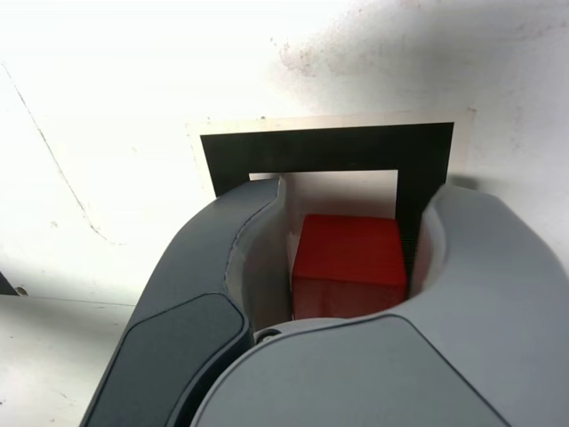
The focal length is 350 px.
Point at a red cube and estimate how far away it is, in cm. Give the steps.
Pixel: (348, 271)
Opposite edges: (294, 267), (403, 263)
Span in the image = √((403 - 294)² + (267 - 263)²) = 109 px
True span ≈ 3.9 cm
Distance from the camera = focal length × true span / span in the image = 350 × 3.9 / 109 = 12.5 cm
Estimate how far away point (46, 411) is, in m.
0.358
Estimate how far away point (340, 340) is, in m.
0.060
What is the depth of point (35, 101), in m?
0.151
